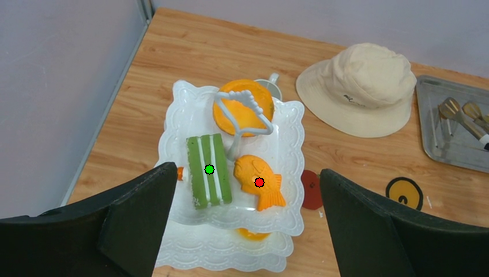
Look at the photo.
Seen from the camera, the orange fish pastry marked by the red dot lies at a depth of 24 cm.
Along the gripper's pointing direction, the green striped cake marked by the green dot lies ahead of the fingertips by 4 cm.
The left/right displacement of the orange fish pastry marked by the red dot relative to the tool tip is 1 cm right.
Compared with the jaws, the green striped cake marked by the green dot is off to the left.
